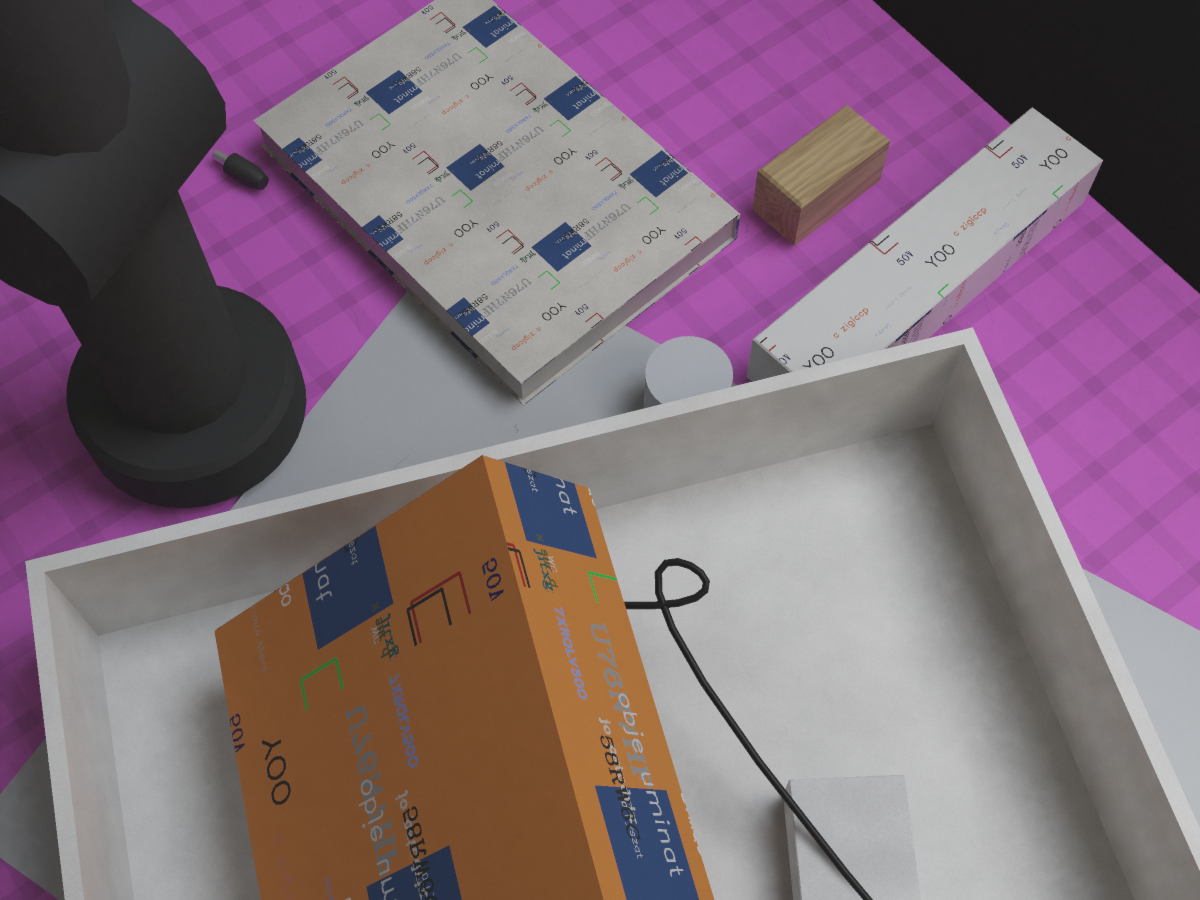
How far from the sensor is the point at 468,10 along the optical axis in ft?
2.658

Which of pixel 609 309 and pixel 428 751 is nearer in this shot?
pixel 428 751

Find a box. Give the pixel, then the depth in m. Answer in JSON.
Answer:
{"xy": [936, 252], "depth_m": 0.722}

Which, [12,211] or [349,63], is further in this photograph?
[349,63]

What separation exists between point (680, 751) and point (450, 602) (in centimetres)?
15.2

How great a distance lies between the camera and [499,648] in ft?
1.733

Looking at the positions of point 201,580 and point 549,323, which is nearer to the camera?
point 201,580

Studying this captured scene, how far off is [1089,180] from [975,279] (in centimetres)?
8.4

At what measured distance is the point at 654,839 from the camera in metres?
0.519

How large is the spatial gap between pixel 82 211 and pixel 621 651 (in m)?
0.240

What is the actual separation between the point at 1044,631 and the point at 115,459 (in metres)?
0.405

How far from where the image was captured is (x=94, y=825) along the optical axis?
0.590 m

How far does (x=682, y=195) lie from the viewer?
0.755 metres

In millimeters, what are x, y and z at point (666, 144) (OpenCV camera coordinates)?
(34, -158, 798)

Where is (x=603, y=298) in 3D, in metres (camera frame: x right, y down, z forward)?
(0.002, -0.071, 0.728)

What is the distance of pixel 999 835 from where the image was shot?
63.1 centimetres

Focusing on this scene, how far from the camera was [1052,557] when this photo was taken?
0.616 m

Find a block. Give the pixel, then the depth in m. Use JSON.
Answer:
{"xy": [820, 174], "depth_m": 0.746}

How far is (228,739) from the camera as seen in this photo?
25.65 inches
